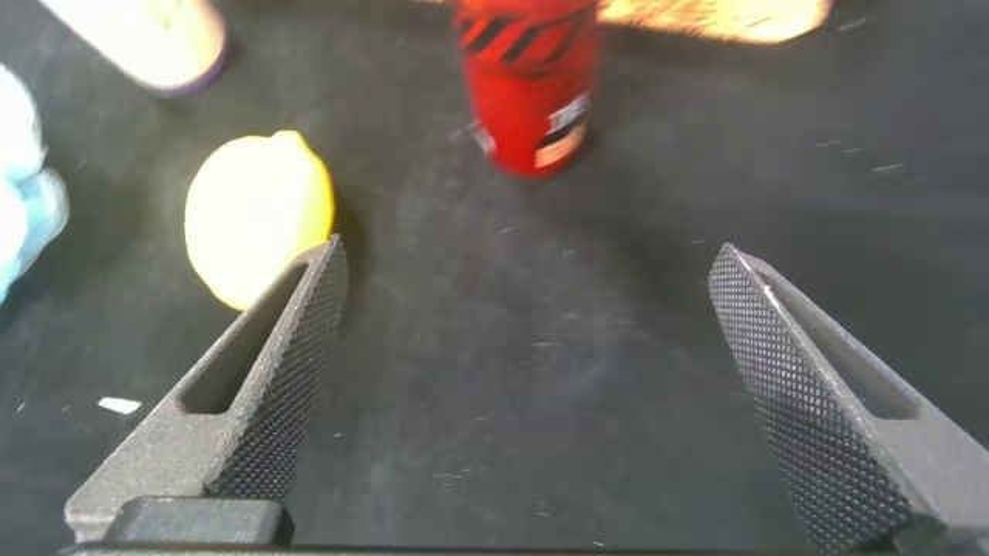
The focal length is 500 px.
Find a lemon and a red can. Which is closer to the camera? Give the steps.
Lemon: pixel (258, 203), depth: about 23.1 cm
Red can: pixel (530, 39), depth: about 17.4 cm
Depths: 17.4 < 23.1
Closer: red can
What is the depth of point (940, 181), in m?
0.26
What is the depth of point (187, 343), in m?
0.27
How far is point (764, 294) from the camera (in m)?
0.10
